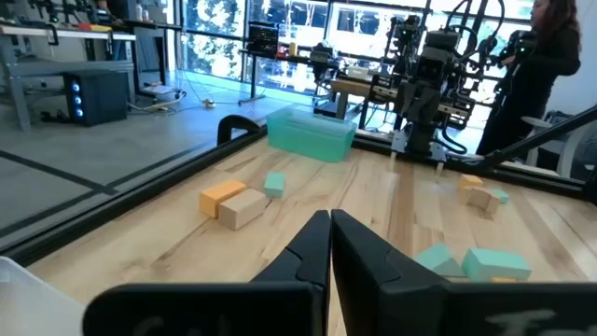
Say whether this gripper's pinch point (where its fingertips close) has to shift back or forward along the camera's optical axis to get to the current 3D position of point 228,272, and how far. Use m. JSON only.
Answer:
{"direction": "forward", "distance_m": 0.210}

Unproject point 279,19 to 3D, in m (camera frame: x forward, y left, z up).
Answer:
(4.231, 0.313, 2.139)

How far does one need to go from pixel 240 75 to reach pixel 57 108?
2.461 m

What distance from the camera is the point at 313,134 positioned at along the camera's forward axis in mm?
643

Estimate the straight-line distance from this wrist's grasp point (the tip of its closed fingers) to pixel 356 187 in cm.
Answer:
45.2

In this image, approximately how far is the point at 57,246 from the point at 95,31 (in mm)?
3616

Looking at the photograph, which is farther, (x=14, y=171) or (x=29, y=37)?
(x=29, y=37)

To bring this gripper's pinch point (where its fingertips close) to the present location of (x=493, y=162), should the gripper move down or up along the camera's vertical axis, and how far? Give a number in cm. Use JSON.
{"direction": "up", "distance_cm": 3.8}

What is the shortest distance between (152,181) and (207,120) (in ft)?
11.211

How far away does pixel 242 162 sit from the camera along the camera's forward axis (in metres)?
0.583

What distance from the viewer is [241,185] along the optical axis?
1.431ft

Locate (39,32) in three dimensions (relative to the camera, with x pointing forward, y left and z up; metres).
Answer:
(2.602, 2.276, 1.208)

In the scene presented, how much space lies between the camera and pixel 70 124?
2971 mm

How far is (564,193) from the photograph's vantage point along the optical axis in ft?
2.116

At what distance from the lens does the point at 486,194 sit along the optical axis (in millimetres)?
530

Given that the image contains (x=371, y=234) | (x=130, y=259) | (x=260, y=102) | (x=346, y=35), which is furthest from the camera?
(x=260, y=102)

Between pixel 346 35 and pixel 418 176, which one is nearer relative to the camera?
pixel 418 176

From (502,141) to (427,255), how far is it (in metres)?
2.210

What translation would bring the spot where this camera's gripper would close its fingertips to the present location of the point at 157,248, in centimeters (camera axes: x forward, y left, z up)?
(22.7, 17.2, -6.7)

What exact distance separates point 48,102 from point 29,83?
0.230 metres

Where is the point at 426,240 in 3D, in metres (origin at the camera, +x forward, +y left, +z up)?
(0.423, -0.176, -0.097)

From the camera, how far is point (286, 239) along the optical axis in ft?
1.260

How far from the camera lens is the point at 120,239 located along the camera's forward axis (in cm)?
34.1

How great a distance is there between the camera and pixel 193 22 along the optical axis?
455.1cm

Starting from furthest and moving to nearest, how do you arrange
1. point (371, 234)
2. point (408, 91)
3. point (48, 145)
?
point (48, 145) → point (408, 91) → point (371, 234)

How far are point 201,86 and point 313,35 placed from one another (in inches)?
80.40

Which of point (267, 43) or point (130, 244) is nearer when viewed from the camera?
point (130, 244)
